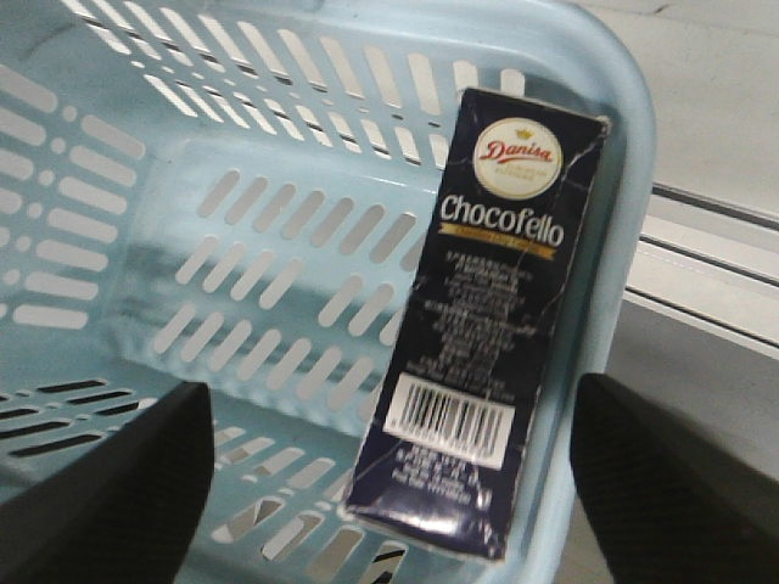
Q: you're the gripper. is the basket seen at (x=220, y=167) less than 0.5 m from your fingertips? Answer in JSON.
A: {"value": true}
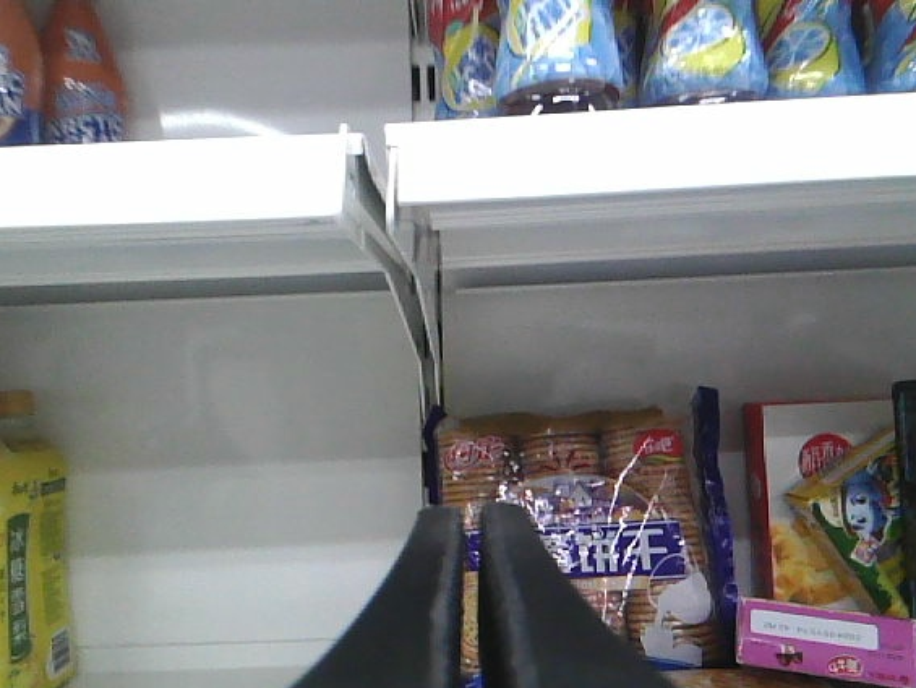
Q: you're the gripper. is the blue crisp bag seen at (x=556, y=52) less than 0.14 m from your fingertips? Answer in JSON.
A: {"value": false}
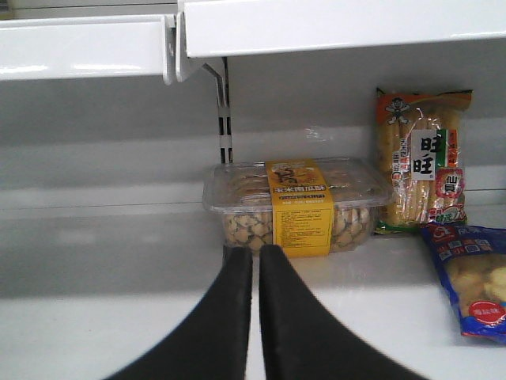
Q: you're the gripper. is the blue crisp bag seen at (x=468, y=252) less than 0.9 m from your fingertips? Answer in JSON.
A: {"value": true}
